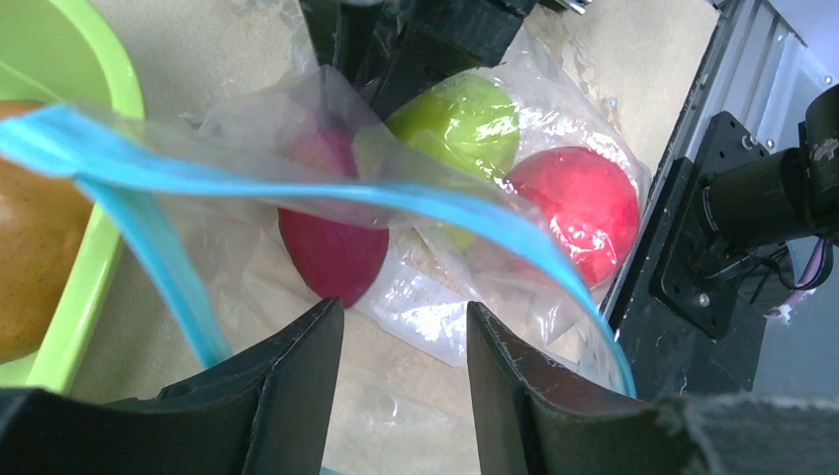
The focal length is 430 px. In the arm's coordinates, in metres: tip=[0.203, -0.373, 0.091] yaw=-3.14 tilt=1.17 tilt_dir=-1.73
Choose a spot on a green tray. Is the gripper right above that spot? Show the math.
Green tray: pixel (65, 63)
Where the gripper would land: (356, 329)
Gap right in the image ~ -0.124 m
Gap up in the image ~ 0.085 m
Image right, in the arm's axes = (cos(yaw), sin(yaw)) = (cos(-3.14), sin(-3.14)) = (-1.000, -0.002)
Image up, in the arm's axes = (-sin(yaw), cos(yaw)) = (0.002, -1.000)
Move = gap right * image right + gap up * image up = -0.124 * (-1.000, -0.002) + 0.085 * (0.002, -1.000) = (0.124, -0.085) m
Goal = tip + move = (0.203, -0.373) + (0.124, -0.085) = (0.327, -0.458) m
Distance to move = sqrt(0.124**2 + (-0.085)**2) = 0.150 m
Lined up (within 0.02 m)? 0.150 >= 0.02, so no
